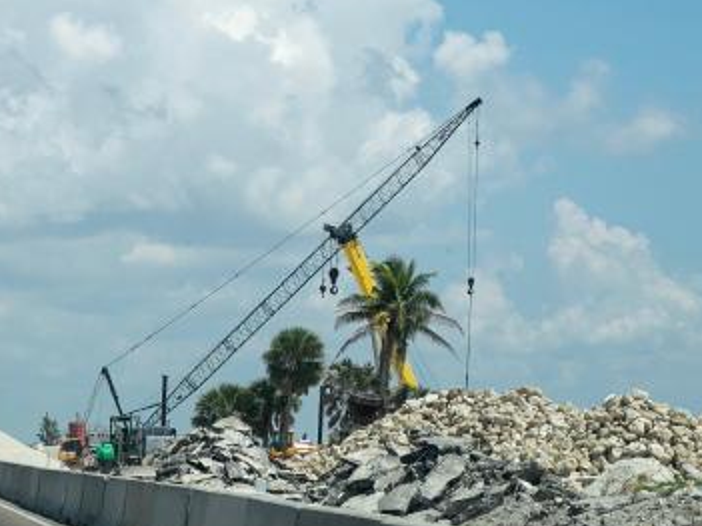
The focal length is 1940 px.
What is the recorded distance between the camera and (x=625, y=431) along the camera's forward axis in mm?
61227

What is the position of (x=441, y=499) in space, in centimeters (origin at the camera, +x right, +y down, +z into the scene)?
(151, 400, 3315)

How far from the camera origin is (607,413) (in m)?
63.3

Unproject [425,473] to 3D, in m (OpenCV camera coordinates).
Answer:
(1.43, 4.11, 38.26)

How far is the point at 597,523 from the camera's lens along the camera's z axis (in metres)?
25.2

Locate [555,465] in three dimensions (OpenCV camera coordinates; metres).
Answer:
(5.74, 5.73, 55.81)

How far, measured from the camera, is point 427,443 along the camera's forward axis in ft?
136

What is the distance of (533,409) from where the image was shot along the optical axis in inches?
2672

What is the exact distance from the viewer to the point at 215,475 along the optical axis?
60462mm

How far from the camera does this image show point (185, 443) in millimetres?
70839

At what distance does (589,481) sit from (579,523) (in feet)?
84.1

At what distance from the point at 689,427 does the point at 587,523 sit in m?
35.8

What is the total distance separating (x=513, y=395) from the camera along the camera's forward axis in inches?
2769

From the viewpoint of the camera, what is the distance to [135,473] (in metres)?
79.0
